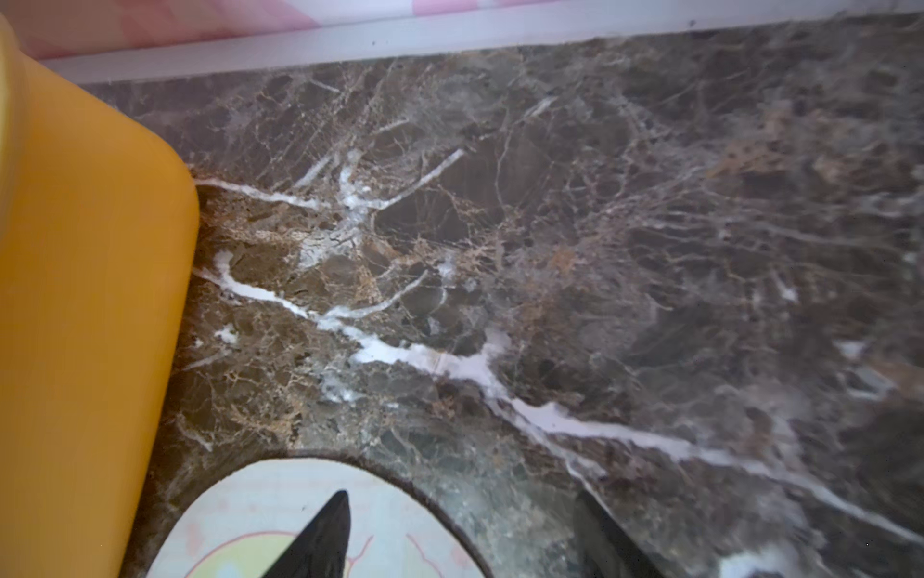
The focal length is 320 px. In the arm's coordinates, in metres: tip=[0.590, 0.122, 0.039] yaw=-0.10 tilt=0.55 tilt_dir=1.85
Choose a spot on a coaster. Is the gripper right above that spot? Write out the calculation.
Coaster: pixel (242, 522)
Spot straight below the gripper: (487, 442)
Gap right in the picture: about -0.103 m
Gap up in the picture: about -0.041 m
Picture right, in the arm's axes = (cos(yaw), sin(yaw)) = (cos(-0.10), sin(-0.10)) = (0.995, -0.100)
Picture up, in the arm's axes = (-sin(yaw), cos(yaw)) = (0.100, 0.995)
Move = gap right * picture right + gap up * picture up = -0.103 * (0.995, -0.100) + (-0.041) * (0.100, 0.995) = (-0.107, -0.030) m
Goal = tip + move = (0.590, 0.122) + (-0.107, -0.030) = (0.483, 0.092) m
Length of the move = sqrt((-0.107)^2 + (-0.030)^2) = 0.111 m
Lined up (within 0.02 m)? 0.111 >= 0.02, so no
